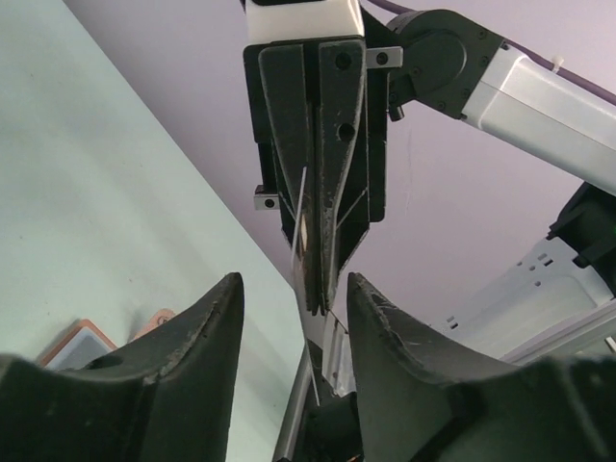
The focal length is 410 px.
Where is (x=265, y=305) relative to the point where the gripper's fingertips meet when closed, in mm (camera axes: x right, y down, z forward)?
(-56, 88, 436)

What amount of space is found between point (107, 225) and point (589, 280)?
446mm

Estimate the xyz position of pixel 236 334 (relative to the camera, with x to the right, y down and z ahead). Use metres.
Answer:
(-0.016, 0.023, 0.093)

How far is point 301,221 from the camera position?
0.185 meters

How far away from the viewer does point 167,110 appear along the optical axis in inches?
28.27

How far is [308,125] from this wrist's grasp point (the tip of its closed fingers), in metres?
0.082

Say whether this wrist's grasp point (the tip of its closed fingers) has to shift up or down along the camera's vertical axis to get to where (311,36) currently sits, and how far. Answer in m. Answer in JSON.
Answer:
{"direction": "up", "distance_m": 0.112}

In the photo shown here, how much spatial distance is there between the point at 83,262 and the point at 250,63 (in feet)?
0.820

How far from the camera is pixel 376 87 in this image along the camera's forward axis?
22.3 cm

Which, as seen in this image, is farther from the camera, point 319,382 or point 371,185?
point 319,382

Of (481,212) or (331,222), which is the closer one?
(331,222)

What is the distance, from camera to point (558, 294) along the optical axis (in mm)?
368

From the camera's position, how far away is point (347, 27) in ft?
0.652

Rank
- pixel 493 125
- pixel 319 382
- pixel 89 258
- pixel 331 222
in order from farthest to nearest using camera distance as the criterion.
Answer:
pixel 319 382
pixel 89 258
pixel 493 125
pixel 331 222

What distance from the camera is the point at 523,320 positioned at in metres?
0.384

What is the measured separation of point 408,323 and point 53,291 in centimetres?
30.8

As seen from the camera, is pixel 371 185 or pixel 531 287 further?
pixel 531 287

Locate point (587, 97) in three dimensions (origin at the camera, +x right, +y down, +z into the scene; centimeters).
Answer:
(19.2, -9.2, 28.6)

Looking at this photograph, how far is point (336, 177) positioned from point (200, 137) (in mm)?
588

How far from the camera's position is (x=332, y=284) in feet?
0.605

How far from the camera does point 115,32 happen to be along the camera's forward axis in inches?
27.32

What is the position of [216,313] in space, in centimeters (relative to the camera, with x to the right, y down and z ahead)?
(-2.3, 2.1, 10.4)

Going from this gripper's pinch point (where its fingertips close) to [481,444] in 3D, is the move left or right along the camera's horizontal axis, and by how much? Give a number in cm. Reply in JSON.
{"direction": "right", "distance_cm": 2.0}

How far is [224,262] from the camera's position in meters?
0.564

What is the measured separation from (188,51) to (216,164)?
0.629 ft

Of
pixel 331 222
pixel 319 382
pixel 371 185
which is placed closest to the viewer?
pixel 331 222

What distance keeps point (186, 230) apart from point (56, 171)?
0.561 feet
